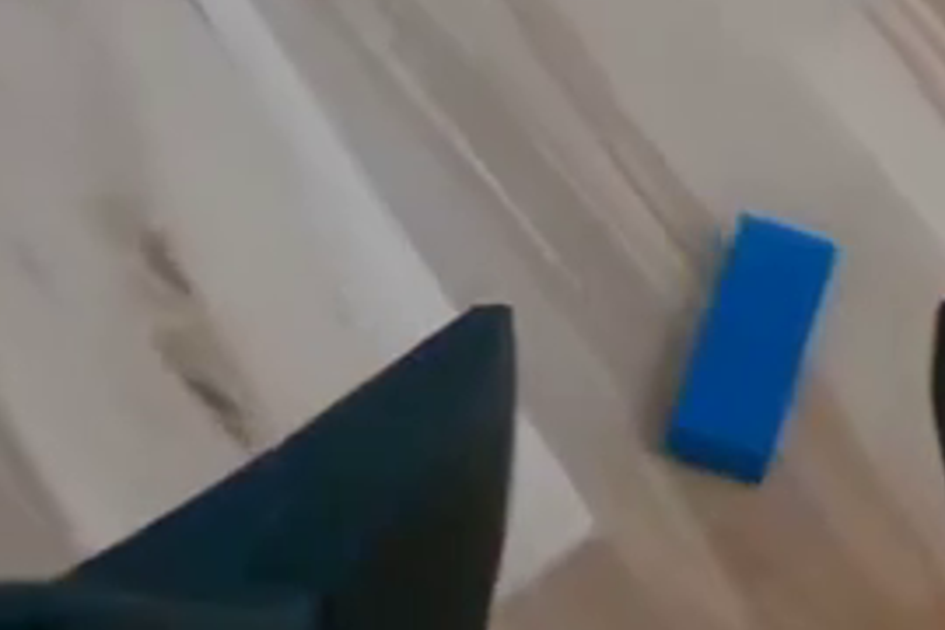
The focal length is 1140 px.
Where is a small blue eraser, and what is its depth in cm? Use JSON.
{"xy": [743, 362], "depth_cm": 22.1}
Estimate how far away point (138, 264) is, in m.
0.243
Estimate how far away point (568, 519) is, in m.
0.223
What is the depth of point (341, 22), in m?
0.251
